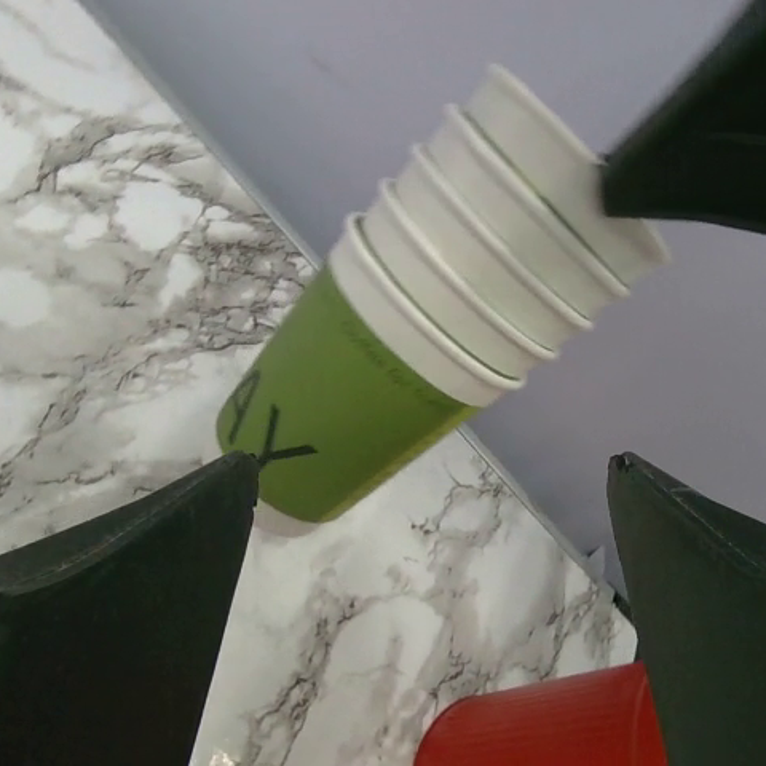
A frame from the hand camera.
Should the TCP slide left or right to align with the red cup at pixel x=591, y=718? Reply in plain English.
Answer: To reach the red cup at pixel x=591, y=718, the hand has to go right.
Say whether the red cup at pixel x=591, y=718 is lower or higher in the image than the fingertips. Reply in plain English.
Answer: The red cup at pixel x=591, y=718 is lower in the image.
